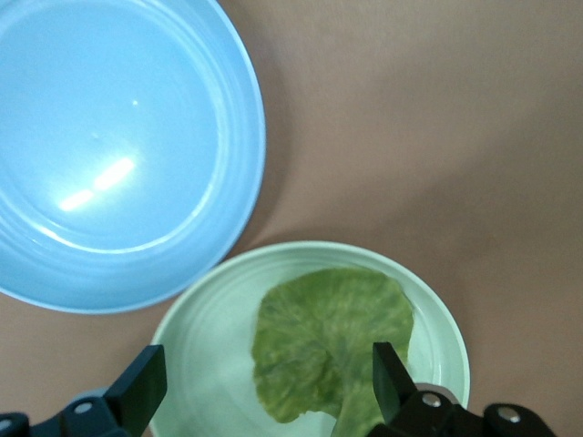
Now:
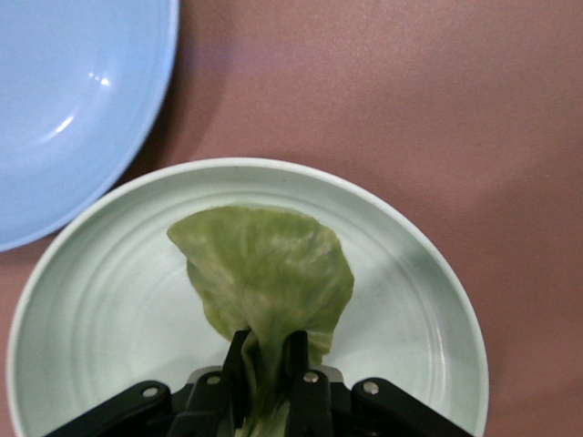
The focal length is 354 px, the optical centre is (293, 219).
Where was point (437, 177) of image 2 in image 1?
[420, 236]
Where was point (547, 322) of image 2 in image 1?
[493, 332]
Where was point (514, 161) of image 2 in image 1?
[472, 225]
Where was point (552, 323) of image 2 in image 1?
[496, 332]
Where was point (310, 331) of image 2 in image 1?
moved
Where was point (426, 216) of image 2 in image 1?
[412, 262]
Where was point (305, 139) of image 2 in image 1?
[328, 210]
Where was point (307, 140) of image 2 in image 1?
[329, 211]
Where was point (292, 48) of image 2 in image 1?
[320, 148]
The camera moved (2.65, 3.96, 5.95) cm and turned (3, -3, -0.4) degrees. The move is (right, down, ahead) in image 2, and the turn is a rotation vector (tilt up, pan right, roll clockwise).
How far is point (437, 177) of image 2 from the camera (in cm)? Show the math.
In image 1: (420, 236)
Lens distortion: small
Without the rotation = (420, 236) rotated by (-3, 3, 0.4) degrees = (442, 256)
Disparity in y = 256 - 177 = 79 px
Pixels from centre = 256 - 219 = 37 px
Depth = (focal length · move down - pixels from centre · move ahead) / disparity = (354 · 3.96 - 37 · 5.95) / 79 = (1401.84 - 220.15) / 79 = 1181.69 / 79 = 15.0 cm
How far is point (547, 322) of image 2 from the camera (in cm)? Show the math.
In image 1: (493, 332)
Lens distortion: small
Without the rotation = (493, 332) rotated by (-3, 3, 0.4) degrees = (521, 358)
Disparity in y = 358 - 322 = 36 px
Pixels from centre = 358 - 219 = 139 px
Depth = (focal length · move down - pixels from centre · move ahead) / disparity = (354 · 3.96 - 139 · 5.95) / 36 = (1401.84 - 827.05) / 36 = 574.79 / 36 = 16.0 cm
